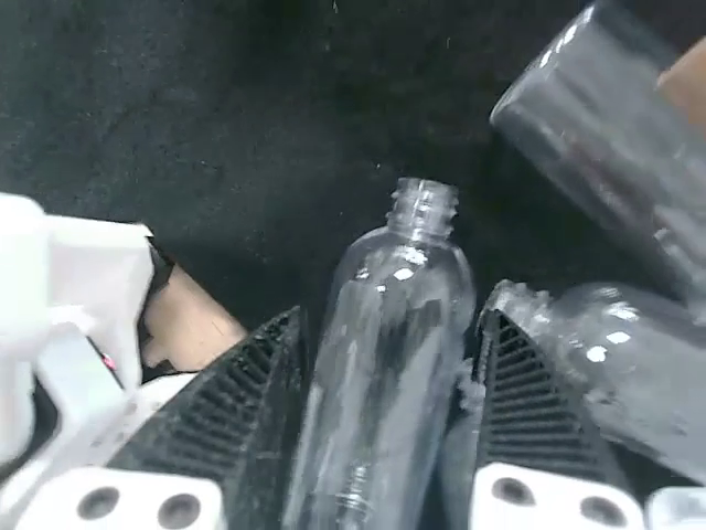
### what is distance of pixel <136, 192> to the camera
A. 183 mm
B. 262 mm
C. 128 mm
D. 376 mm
A

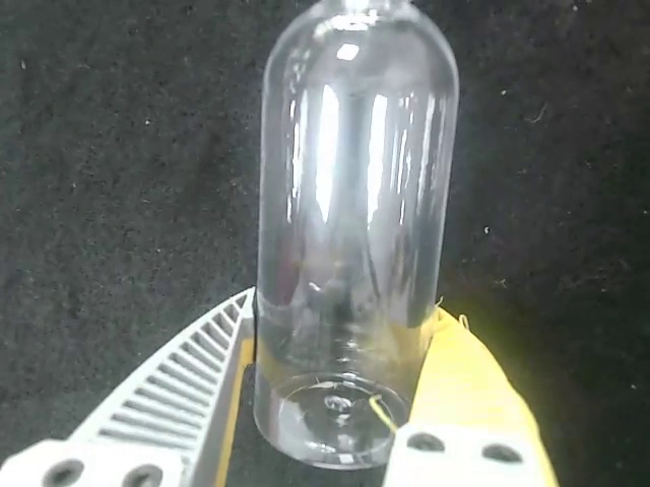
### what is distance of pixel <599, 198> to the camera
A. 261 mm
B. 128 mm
B

